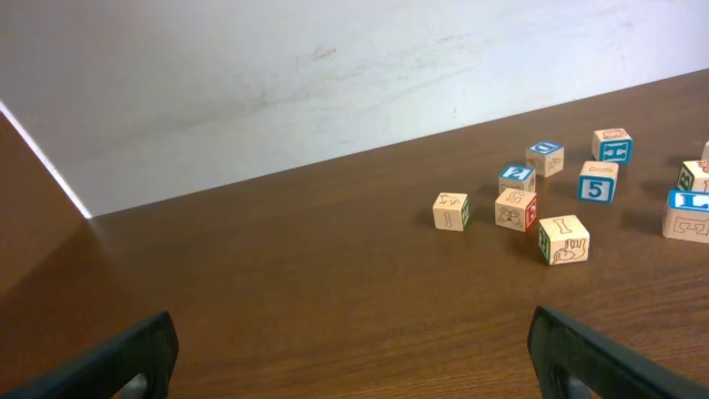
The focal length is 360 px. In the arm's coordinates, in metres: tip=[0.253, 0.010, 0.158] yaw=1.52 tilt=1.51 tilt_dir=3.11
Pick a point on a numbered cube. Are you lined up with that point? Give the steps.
Numbered cube: pixel (565, 237)
Spot straight below the gripper: below the image
Offset right in the image ≈ 0.147 m
Offset up in the image ≈ 0.178 m
Image right, in the arm's axes = (cos(yaw), sin(yaw)) = (cos(1.52), sin(1.52)) = (0.051, 0.999)
Image up, in the arm's axes = (-sin(yaw), cos(yaw)) = (-0.999, 0.051)
Move = offset right × image right + offset up × image up = 0.147 × (0.051, 0.999) + 0.178 × (-0.999, 0.051) = (-0.170, 0.156) m
Goal = tip + move = (0.253, 0.010) + (-0.170, 0.156) = (0.083, 0.166) m
Length of the move = √((-0.170)² + 0.156²) = 0.231 m
Lined up (within 0.02 m)? 0.231 ≥ 0.02, so no
